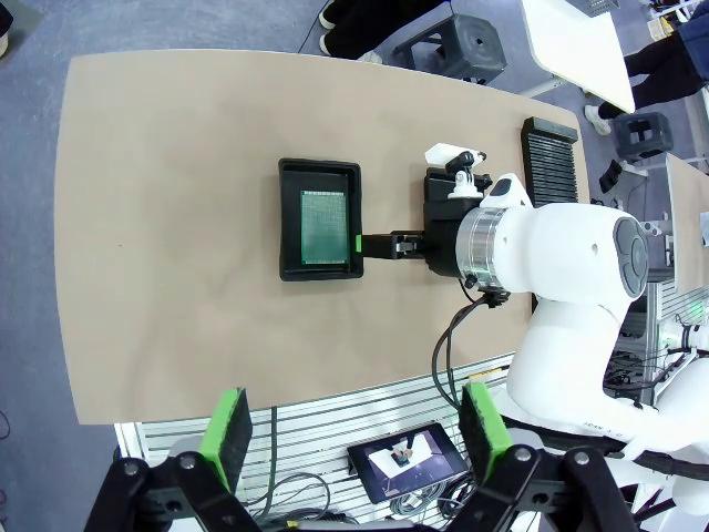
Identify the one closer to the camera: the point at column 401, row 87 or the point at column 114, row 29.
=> point at column 401, row 87
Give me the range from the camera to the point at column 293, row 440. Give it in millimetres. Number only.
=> 787
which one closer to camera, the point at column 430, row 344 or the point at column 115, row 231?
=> point at column 115, row 231
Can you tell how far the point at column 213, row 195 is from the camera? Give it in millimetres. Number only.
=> 582
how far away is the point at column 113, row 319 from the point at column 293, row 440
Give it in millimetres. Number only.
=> 452
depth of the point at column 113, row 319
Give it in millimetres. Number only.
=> 523
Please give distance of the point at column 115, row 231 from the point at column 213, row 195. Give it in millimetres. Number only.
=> 162
